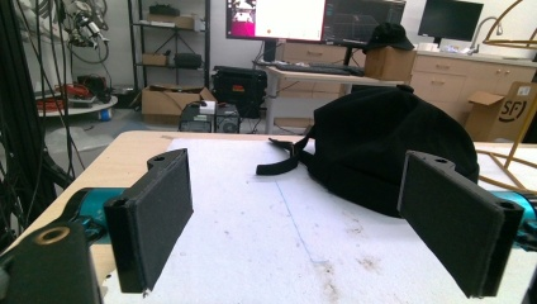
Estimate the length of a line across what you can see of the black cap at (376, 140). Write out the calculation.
Physical size ~ 13.2 cm
Edge pixels: (357, 204), (393, 88)
Apparent size = sqrt((393 - 357)**2 + (204 - 88)**2) = 121 px
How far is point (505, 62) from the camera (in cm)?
272.1
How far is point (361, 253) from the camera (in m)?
0.213
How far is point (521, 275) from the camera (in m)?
0.209
